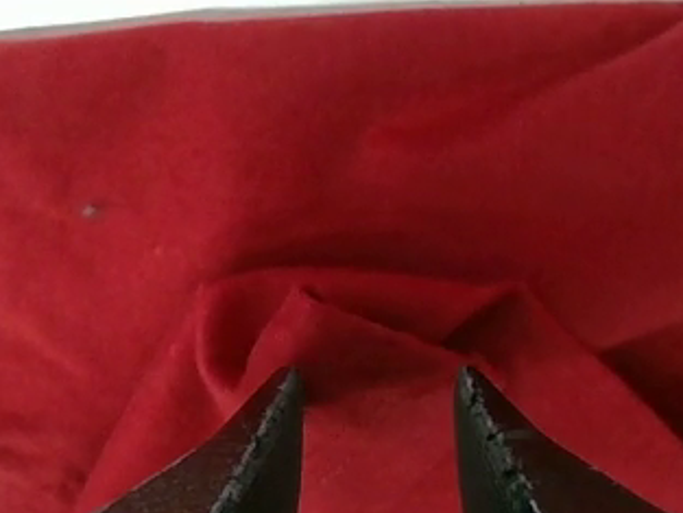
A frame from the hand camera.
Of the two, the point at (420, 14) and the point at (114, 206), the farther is the point at (114, 206).
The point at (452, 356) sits 17.6 centimetres from the camera.
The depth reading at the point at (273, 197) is 17.9 centimetres.
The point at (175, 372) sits 19.7 centimetres from the camera.
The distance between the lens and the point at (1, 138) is 17.9 centimetres.
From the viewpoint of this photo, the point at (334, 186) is 17.6 centimetres away.
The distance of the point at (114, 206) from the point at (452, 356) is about 7.9 centimetres.
